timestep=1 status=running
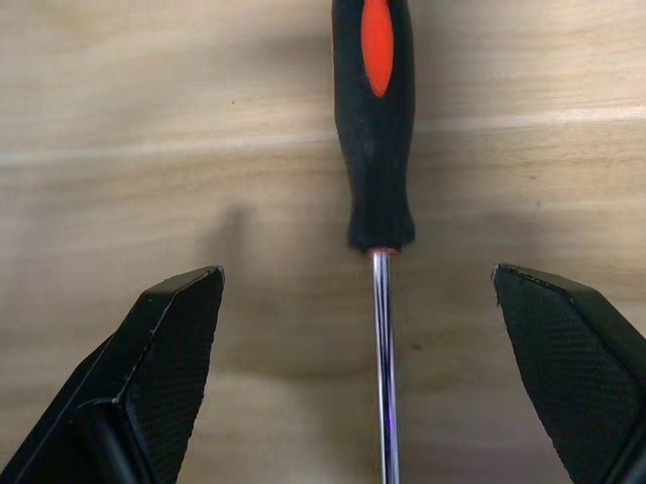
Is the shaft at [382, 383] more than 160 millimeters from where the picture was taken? No.
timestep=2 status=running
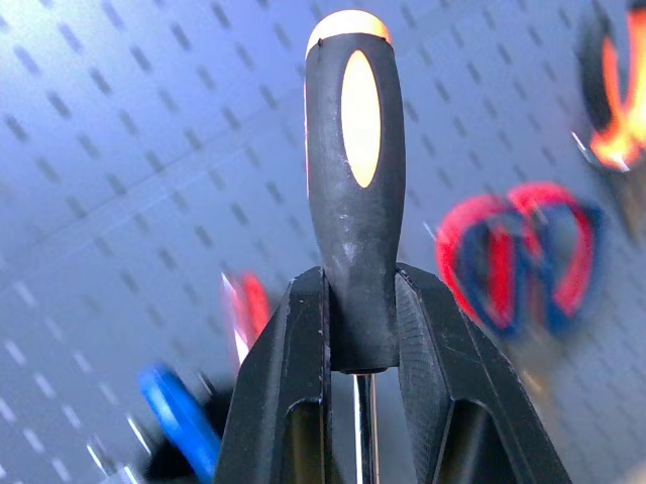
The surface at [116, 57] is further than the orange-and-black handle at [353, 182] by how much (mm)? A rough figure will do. 141
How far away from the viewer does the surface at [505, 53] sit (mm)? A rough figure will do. 277
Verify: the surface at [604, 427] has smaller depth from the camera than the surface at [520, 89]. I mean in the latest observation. No.
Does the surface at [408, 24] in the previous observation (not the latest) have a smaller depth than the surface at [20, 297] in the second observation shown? Yes.
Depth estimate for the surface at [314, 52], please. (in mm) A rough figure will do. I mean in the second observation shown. 100
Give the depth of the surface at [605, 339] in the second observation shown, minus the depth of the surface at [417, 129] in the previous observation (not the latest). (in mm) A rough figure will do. 206
